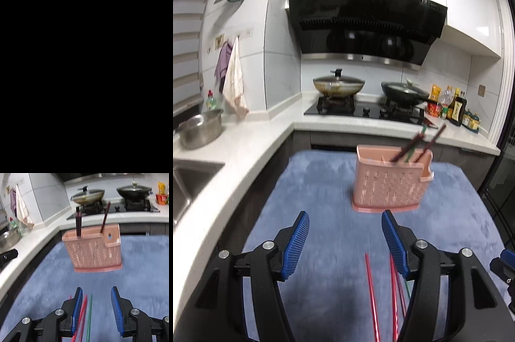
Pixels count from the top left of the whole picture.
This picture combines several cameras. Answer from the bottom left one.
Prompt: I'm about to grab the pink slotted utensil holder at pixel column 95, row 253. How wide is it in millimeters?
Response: 180mm

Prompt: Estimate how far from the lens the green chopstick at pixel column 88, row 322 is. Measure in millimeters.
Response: 272mm

